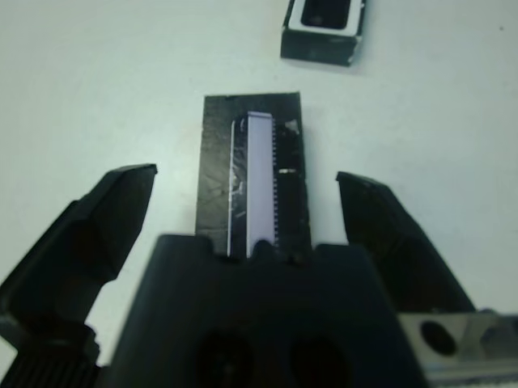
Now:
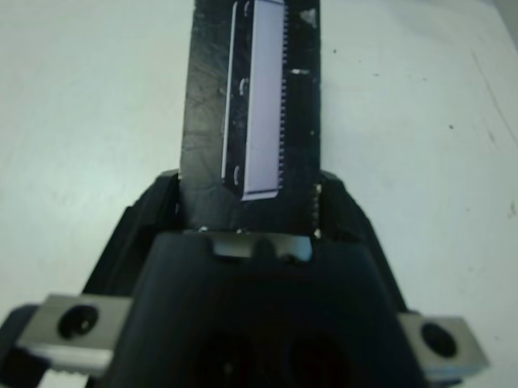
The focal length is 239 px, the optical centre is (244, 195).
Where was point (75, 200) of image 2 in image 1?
[219, 44]
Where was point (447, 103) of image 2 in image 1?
[501, 14]
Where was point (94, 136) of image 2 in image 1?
[232, 14]
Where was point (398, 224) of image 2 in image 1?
[439, 79]
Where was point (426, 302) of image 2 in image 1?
[453, 130]
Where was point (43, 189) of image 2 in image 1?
[203, 38]
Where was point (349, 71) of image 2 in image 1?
out of view
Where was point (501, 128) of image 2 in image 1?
out of view
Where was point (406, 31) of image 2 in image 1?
out of view
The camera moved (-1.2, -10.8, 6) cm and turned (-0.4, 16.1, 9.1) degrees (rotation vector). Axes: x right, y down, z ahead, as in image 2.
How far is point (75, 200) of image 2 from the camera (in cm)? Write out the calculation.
In image 1: (219, 44)
Lens distortion: small
Without the rotation = (219, 44) rotated by (0.4, -16.1, -9.1) degrees = (120, 40)
Disparity in y = 40 - 200 = -160 px
Pixels from centre = 40 - 195 = -155 px
Depth = (focal length × move down - pixels from centre × move ahead) / disparity = (239 × (-10.8) - (-155) × 6) / (-160) = (-2581.2 - (-930)) / (-160) = -1651.2 / (-160) = 10.3 cm
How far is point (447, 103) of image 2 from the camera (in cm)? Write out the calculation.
In image 1: (501, 14)
Lens distortion: too large to triangulate
Depth ≈ 15.3 cm
